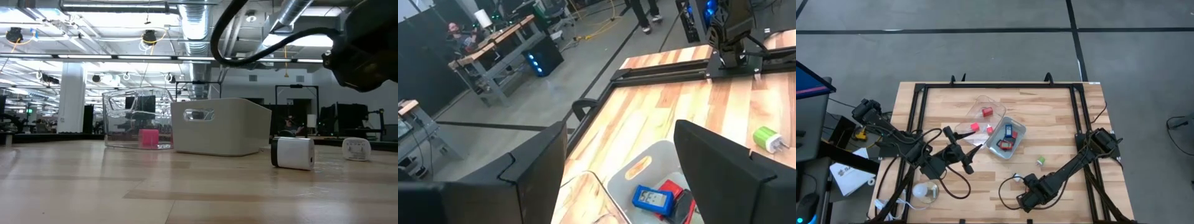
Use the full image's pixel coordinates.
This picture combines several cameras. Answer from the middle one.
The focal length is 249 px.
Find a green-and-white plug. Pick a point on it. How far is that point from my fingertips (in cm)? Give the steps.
Where the fingertips would meet: pixel (624, 131), depth ~ 11.0 cm
Green-and-white plug: pixel (769, 139), depth ~ 42.0 cm
Ahead = object depth - fingertip depth = 42.0 - 11.0 = 31.0 cm
Right of the fingertips ~ 27.7 cm
Down from the fingertips ~ 6.8 cm
Total distance = sqrt(ahead**2 + right**2 + down**2) = sqrt(31.0**2 + 27.7**2 + 6.8**2) = 42.1 cm
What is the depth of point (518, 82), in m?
4.54
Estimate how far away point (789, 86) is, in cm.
53.6
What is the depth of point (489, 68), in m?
3.78
